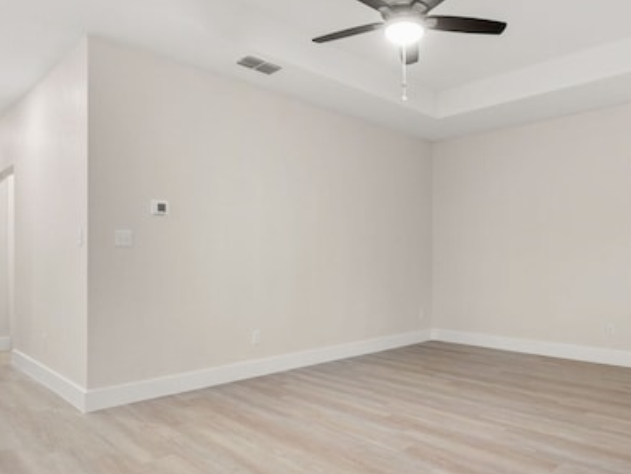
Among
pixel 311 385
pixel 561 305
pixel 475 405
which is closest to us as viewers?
pixel 475 405

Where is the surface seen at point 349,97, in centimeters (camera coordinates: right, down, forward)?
(36, -142, 509)

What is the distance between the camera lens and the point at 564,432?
300 cm

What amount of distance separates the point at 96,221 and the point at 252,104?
5.95 ft

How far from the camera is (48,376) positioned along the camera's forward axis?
4.42 meters

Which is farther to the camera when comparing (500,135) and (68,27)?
(500,135)

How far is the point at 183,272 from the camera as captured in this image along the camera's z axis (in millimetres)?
4300

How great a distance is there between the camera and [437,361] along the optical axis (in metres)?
5.26

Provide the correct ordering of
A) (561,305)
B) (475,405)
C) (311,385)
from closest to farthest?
(475,405) < (311,385) < (561,305)

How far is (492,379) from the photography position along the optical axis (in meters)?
4.41

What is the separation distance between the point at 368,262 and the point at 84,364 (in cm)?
324

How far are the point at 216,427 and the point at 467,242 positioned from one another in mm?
4229

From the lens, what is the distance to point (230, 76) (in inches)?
181

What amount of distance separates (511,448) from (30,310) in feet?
14.8

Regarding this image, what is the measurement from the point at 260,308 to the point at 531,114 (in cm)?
369

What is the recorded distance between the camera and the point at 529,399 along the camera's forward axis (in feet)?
12.3

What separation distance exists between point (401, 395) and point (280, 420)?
111 centimetres

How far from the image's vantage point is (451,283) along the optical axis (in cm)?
651

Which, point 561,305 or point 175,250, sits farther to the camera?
point 561,305

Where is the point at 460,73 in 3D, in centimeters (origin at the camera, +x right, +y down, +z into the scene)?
(155, -173, 514)

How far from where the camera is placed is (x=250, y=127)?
480 centimetres

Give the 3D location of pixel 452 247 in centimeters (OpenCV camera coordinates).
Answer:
(188, 15, 653)
